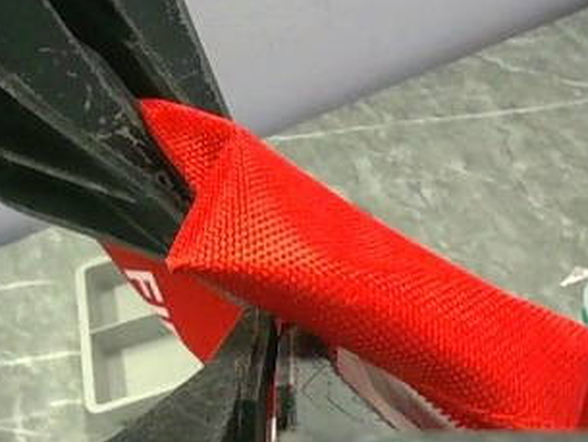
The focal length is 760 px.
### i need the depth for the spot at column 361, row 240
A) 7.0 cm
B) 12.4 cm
B) 12.4 cm

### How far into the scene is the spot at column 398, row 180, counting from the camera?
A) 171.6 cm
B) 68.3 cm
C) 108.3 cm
B) 68.3 cm

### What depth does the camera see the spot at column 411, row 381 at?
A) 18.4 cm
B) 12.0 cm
B) 12.0 cm

